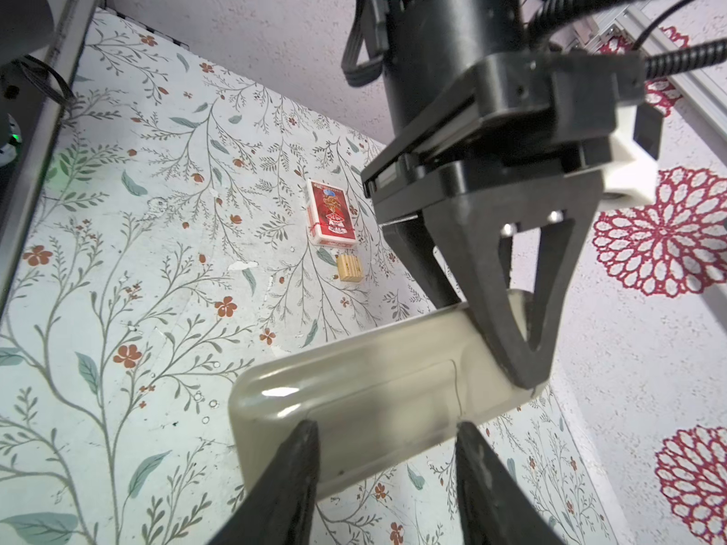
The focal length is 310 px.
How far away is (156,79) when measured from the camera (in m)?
0.37

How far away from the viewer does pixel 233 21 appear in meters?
0.48

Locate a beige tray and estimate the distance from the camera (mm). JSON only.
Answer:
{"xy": [369, 386], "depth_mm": 105}

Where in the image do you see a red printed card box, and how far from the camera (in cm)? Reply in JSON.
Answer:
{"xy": [330, 215], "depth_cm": 40.8}

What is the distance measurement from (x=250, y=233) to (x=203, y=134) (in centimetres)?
13.2

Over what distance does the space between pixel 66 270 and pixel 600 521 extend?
746mm

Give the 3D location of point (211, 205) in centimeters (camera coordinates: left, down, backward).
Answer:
(16.0, -6.7, -33.8)

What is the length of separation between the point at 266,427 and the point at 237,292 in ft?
0.77

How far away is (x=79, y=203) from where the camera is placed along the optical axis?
0.890 ft

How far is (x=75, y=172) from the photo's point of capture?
0.28m

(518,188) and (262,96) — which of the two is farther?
(262,96)

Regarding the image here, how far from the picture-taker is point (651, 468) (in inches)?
18.99

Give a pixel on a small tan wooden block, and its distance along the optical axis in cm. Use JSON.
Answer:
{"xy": [348, 269], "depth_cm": 39.4}

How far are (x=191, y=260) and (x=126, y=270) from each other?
47 millimetres

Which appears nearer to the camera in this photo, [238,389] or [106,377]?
[238,389]

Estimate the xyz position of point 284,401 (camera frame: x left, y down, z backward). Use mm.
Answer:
(24, 37, -97)

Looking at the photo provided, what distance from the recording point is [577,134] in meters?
0.08

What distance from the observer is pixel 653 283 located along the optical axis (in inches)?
19.41

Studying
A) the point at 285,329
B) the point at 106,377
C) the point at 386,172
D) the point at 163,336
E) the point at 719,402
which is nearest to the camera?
the point at 386,172

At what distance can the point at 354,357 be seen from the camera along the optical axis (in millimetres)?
107
